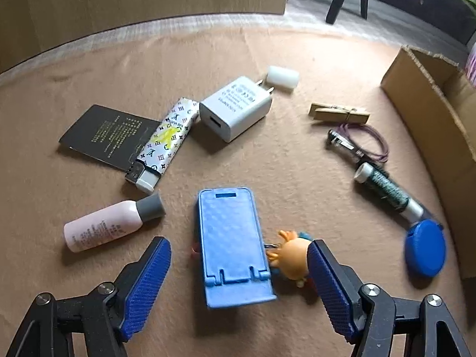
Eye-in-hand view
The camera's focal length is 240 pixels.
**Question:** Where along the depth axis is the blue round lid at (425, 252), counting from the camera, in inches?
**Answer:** 5.5

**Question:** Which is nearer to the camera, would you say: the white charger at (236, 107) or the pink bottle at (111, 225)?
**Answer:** pink bottle

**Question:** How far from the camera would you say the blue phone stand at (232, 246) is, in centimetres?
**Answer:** 13.1

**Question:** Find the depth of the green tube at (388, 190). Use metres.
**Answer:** 0.160

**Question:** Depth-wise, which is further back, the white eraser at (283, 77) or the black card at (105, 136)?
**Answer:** white eraser

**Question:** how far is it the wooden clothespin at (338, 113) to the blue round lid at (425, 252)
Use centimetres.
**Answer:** 14.2

